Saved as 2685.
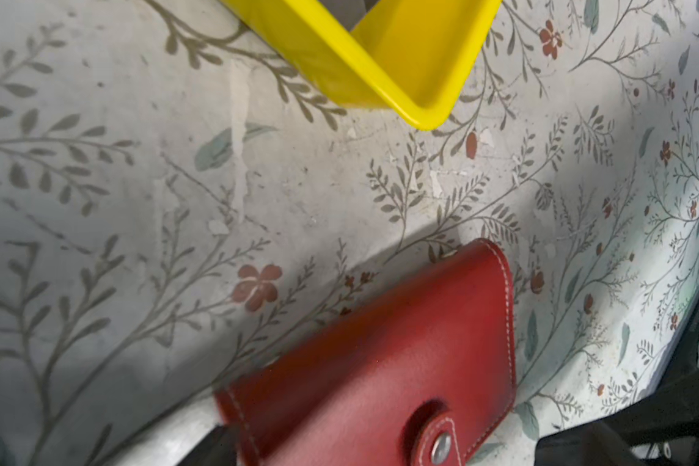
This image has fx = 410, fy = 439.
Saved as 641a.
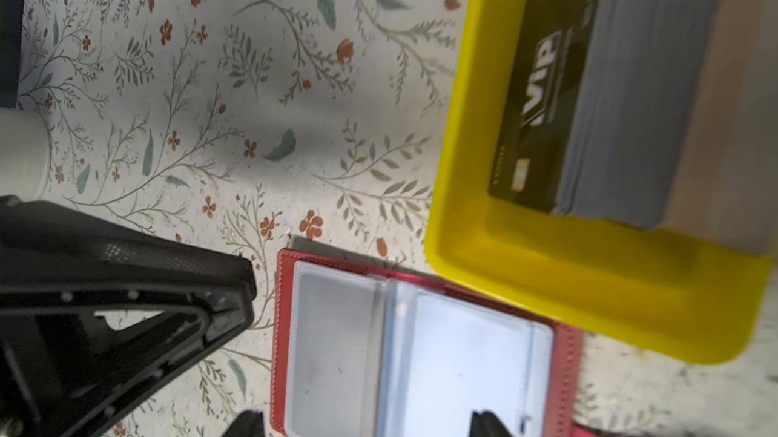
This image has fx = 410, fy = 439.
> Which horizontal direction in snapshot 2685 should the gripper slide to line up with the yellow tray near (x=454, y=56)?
right
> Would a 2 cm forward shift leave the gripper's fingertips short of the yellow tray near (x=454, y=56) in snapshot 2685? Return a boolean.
true
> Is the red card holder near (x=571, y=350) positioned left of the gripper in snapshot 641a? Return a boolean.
false
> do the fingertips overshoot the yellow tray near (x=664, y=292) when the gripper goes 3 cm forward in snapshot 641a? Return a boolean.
false
